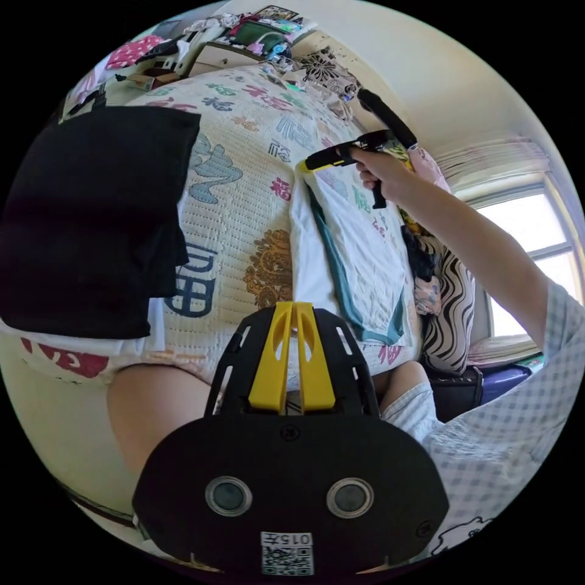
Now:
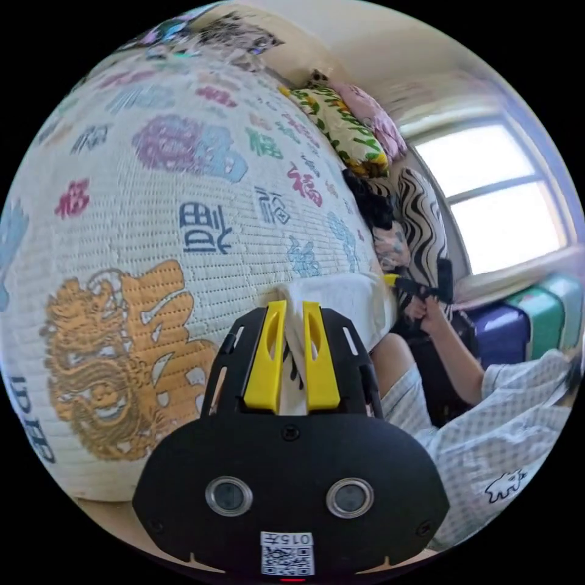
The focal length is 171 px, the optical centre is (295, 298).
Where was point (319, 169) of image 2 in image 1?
[387, 223]
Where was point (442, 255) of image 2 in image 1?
[468, 312]
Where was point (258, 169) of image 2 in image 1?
[359, 218]
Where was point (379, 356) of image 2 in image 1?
[402, 372]
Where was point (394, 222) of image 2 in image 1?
[433, 277]
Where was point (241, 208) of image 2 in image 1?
[353, 240]
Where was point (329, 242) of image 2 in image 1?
[388, 276]
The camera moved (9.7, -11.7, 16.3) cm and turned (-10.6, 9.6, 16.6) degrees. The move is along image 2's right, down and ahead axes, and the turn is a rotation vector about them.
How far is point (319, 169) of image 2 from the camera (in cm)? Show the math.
Match in image 1: (387, 223)
Lens distortion: too large to triangulate
Estimated depth ≈ 45.2 cm
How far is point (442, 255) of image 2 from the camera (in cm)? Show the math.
Match in image 1: (468, 312)
Lens distortion: too large to triangulate
Estimated depth ≈ 65.4 cm
